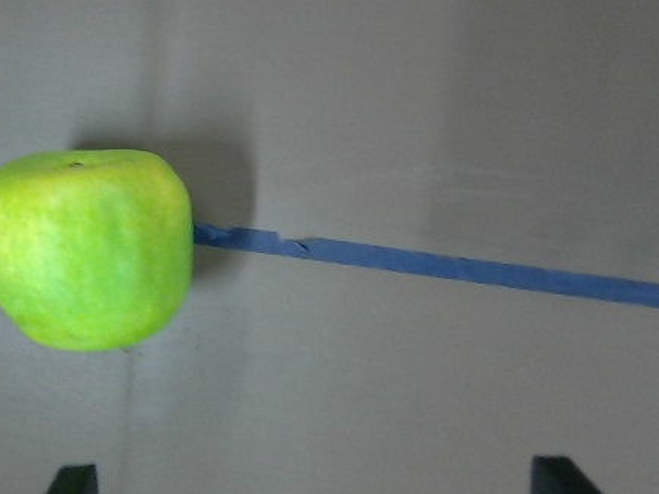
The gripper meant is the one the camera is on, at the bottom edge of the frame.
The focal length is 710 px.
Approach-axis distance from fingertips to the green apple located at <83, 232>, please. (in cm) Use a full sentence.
The forward offset of the green apple located at <83, 232> from the gripper's fingertips along the tool axis is 7.7 cm.
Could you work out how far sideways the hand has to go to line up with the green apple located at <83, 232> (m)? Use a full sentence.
To be in line with the green apple located at <83, 232>, the fingertips should slide 0.069 m left.
